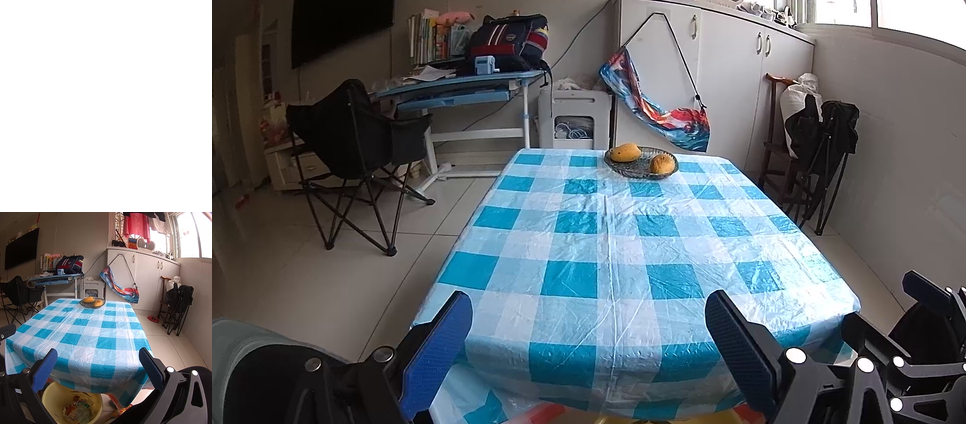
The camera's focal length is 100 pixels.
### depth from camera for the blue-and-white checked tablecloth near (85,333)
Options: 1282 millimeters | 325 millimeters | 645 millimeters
325 millimeters

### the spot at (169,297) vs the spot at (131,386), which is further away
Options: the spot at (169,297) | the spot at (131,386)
the spot at (169,297)

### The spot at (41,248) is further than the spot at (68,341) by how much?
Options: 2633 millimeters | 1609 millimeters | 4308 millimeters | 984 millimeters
984 millimeters

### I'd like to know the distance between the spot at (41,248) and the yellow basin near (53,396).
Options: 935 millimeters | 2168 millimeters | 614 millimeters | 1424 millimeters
2168 millimeters

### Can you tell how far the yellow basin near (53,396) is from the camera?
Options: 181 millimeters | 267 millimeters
267 millimeters

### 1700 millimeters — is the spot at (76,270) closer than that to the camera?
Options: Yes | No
Yes

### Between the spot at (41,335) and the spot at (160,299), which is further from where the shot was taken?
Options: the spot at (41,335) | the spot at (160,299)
the spot at (160,299)

